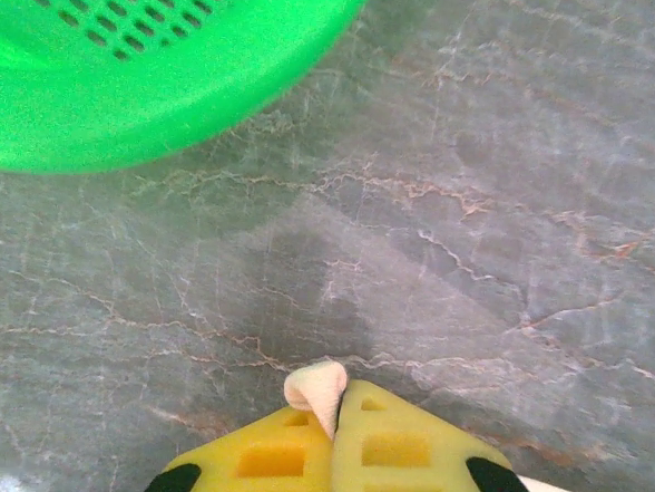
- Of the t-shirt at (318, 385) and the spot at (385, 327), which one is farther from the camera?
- The spot at (385, 327).
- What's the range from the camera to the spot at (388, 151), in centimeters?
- 17.2 cm.
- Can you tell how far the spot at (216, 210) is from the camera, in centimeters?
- 16.5 cm.
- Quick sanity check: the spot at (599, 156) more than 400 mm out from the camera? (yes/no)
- No.
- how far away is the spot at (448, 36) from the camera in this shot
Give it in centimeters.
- 17.6 cm.
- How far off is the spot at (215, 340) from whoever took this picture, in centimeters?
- 16.4 cm.
